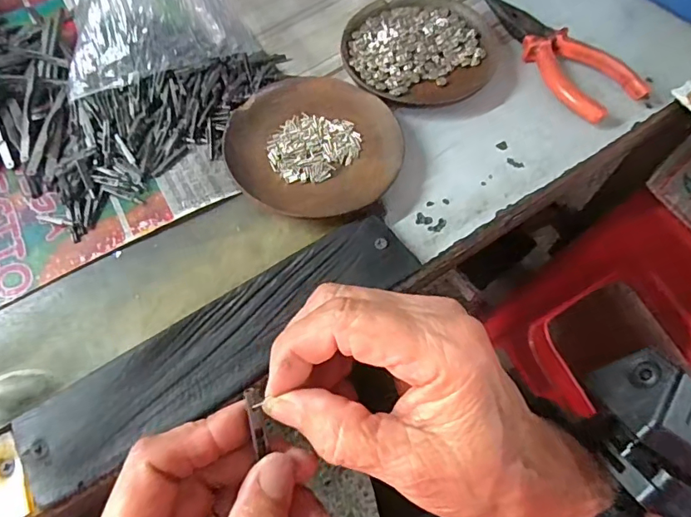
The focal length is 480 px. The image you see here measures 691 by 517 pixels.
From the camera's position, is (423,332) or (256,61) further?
(256,61)

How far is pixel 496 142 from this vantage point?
0.337 m

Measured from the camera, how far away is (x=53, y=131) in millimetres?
325

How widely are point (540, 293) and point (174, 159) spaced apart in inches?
22.66

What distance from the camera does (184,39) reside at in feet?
1.085

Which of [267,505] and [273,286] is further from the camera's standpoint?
[273,286]

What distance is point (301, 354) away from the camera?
170mm

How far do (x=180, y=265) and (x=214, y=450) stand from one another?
0.144 metres

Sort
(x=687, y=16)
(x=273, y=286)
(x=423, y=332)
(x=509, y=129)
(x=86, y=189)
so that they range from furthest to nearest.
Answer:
(x=687, y=16) > (x=509, y=129) > (x=86, y=189) > (x=273, y=286) > (x=423, y=332)

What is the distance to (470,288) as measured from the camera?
94.2 centimetres

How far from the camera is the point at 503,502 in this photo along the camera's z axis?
175mm

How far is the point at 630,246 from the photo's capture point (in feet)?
1.749

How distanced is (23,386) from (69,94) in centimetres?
20.3

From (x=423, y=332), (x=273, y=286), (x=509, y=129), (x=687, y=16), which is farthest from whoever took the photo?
(x=687, y=16)

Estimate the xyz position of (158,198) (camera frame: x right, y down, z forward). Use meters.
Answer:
(-0.123, -0.040, 0.310)

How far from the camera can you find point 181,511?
0.572 feet

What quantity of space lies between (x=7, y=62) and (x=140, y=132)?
0.136 metres

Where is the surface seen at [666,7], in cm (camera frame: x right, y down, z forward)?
(25.6, -20.2, 39.3)

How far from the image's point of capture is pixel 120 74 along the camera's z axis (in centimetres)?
32.2

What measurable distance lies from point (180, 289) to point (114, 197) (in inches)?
3.33

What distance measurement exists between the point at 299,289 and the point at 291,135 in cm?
11.1

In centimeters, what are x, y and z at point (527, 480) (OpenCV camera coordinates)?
(6.1, 7.5, 17.5)

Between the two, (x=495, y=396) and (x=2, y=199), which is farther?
(x=2, y=199)
